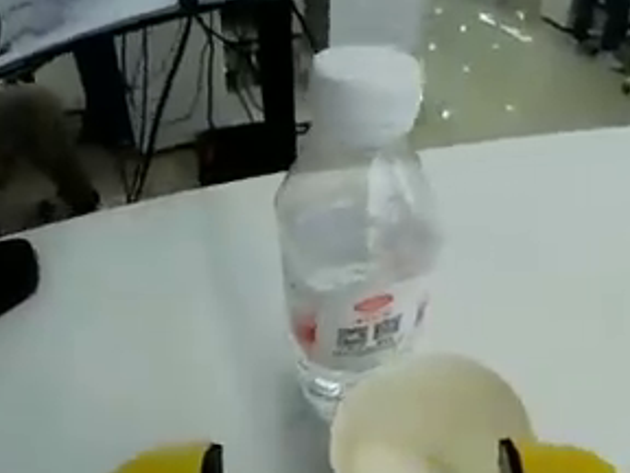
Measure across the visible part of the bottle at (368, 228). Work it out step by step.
Real span: about 5.2 cm
Edges: (281, 238), (435, 221)
Apparent span = sqrt((435 - 281)^2 + (238 - 221)^2) = 155 px
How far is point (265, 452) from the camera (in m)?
0.216
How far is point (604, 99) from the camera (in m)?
2.415
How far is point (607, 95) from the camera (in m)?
2.464
